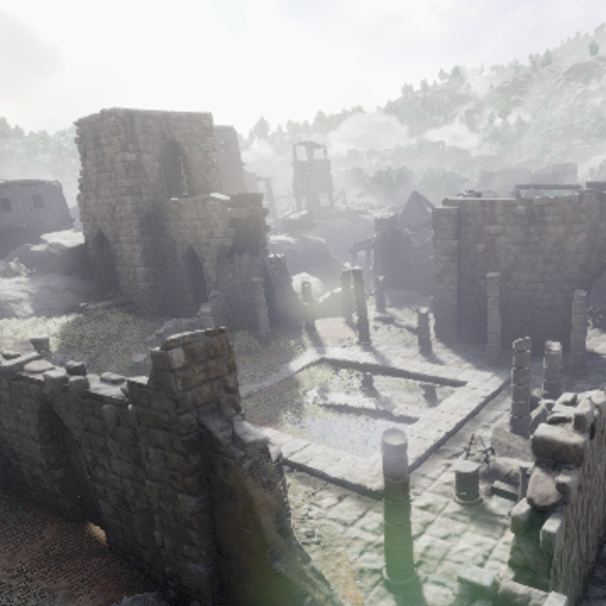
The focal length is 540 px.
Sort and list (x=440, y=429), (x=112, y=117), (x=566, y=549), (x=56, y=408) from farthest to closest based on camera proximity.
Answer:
(x=112, y=117) > (x=440, y=429) > (x=56, y=408) > (x=566, y=549)

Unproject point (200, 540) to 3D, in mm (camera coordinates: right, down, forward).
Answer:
(-1719, 4080, 9019)

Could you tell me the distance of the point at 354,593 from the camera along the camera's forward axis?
1049 centimetres

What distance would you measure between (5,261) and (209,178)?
1499 centimetres

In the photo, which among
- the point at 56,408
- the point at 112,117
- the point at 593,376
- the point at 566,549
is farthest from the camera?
the point at 112,117

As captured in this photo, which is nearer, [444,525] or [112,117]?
[444,525]

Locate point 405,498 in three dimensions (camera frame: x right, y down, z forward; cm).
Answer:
(202, 383, 1006)

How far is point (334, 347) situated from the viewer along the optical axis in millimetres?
26225

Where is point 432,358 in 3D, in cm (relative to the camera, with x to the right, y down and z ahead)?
(608, 262, 2457)

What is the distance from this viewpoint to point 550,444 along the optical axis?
790 centimetres

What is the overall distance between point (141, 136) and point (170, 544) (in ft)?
81.4

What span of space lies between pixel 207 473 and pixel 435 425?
9988mm

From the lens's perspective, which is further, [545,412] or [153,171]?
[153,171]

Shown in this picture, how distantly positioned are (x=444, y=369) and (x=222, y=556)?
48.4 feet

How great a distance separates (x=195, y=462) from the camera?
8.81 m

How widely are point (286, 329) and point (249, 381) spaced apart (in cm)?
732

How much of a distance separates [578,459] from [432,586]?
466 cm

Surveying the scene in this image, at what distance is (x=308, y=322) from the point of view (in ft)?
96.7

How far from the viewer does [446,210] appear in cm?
2566

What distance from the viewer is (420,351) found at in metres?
25.3

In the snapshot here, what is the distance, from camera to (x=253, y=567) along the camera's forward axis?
8.63 metres

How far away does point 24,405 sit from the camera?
42.8 ft

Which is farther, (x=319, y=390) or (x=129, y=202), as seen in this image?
(x=129, y=202)
